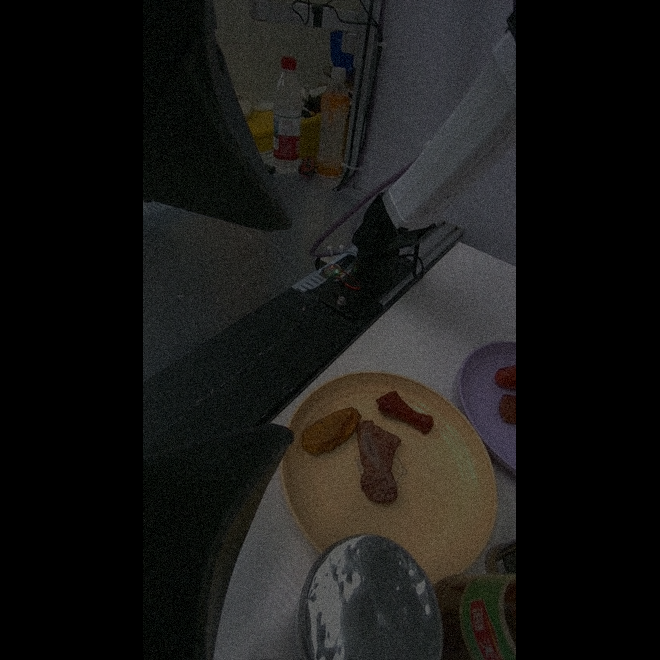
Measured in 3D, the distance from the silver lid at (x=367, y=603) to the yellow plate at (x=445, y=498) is 8 inches.
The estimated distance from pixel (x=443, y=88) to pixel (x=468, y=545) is 28 inches.
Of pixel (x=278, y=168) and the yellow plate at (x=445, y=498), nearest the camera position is the yellow plate at (x=445, y=498).
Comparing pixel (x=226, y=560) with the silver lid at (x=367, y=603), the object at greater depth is the silver lid at (x=367, y=603).
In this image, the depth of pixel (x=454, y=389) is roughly 16 inches.
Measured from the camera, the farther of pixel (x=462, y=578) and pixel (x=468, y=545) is pixel (x=468, y=545).
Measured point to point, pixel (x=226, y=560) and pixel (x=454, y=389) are 15 inches apart.
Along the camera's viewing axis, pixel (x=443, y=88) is 24 inches out.
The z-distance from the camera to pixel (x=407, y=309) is 20 inches.
